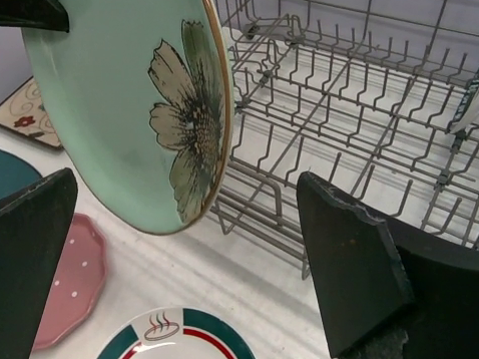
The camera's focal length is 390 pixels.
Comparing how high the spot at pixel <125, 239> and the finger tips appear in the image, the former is lower.
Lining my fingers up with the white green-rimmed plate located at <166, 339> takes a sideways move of 34 millimetres left.
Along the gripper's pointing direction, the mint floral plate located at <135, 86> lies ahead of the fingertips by 75 millimetres.
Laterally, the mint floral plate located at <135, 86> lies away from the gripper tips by 31 millimetres left.
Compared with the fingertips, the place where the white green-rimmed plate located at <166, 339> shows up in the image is lower.
